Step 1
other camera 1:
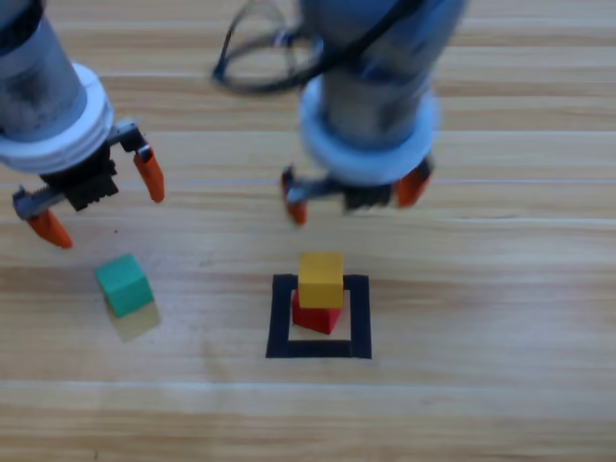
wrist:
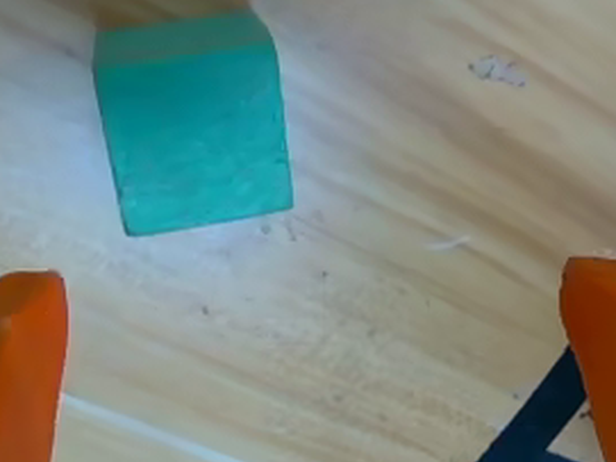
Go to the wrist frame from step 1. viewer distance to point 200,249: 256 mm.
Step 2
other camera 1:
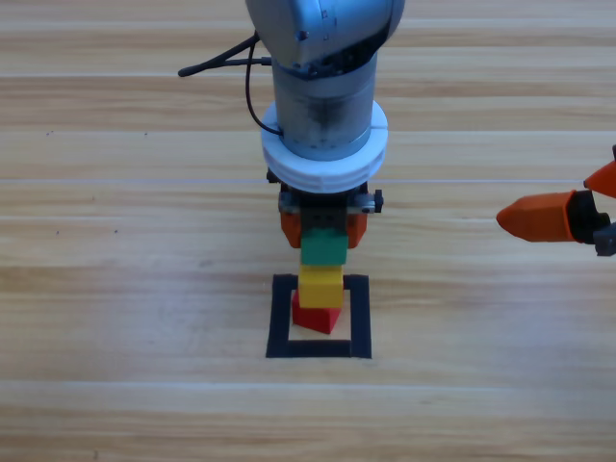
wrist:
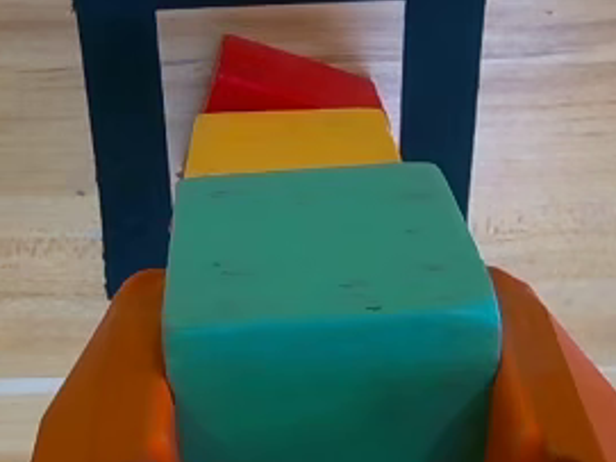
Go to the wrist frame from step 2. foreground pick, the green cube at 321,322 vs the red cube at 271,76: The green cube.
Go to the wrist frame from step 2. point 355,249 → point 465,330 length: 18 mm.
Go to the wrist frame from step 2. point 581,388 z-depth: 103 mm.
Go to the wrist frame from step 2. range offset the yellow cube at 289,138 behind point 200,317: 56 mm.
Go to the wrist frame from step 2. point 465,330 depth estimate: 105 mm.
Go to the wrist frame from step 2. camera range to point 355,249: 114 mm.
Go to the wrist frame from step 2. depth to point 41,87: 230 mm.
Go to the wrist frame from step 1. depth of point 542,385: 301 mm.
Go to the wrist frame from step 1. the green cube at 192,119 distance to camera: 197 mm.
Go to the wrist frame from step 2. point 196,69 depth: 230 mm.
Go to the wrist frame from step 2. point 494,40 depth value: 230 mm.
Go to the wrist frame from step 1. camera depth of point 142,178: 200 mm.
